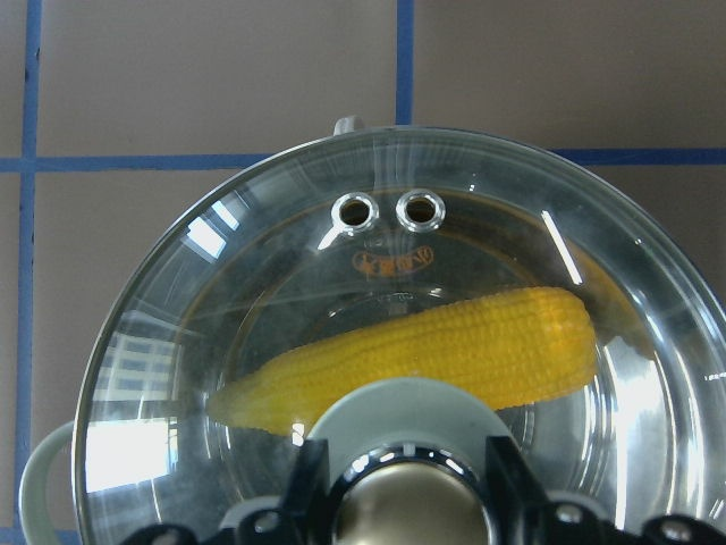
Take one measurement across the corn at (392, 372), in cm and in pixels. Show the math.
Real span ≈ 17.3 cm
Edge pixels: (208, 409), (593, 332)
Span in the image = √((593 − 208)² + (409 − 332)²) = 393 px
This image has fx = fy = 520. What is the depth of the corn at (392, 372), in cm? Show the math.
Distance = focal length × real span / span in the image = 520 × 17.3 / 393 = 22.9 cm
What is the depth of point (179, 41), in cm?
33.5
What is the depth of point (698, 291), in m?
0.180
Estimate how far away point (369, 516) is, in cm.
12.5
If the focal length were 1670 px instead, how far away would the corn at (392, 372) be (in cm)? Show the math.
Distance = focal length × real span / span in the image = 1670 × 17.3 / 393 = 73.5 cm
